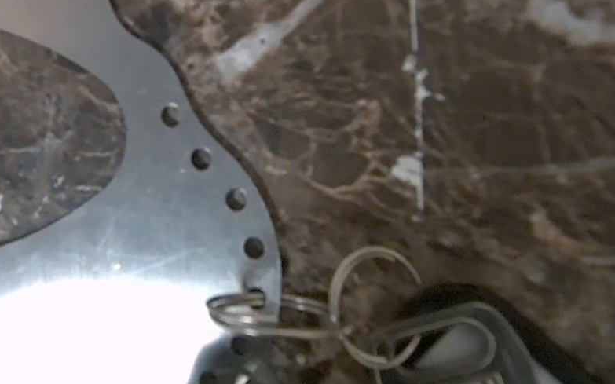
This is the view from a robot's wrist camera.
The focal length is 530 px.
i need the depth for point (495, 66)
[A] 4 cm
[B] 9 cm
B
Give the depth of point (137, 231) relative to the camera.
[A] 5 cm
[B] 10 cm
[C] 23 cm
B
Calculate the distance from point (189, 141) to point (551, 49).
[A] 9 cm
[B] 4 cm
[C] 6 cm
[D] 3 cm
C
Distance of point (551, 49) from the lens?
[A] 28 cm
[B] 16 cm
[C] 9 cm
C
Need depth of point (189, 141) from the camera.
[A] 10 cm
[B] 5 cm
A
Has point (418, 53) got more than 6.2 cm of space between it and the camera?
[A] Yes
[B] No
A
